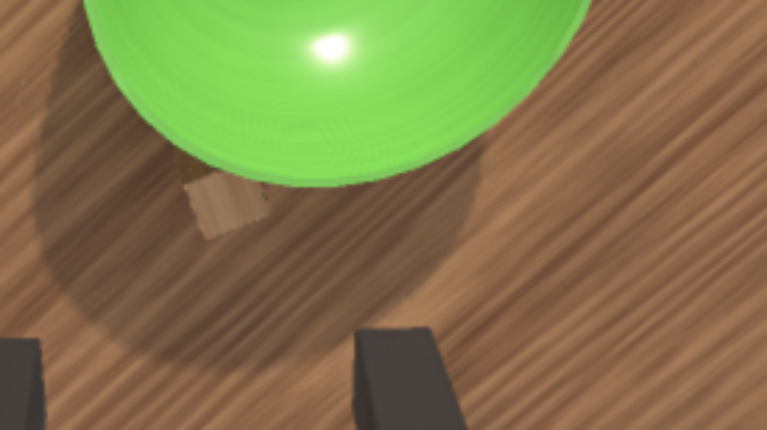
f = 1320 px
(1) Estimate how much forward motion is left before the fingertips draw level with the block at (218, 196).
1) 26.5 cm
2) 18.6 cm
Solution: 1) 26.5 cm
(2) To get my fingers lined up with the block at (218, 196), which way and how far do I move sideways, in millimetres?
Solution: 12 mm right
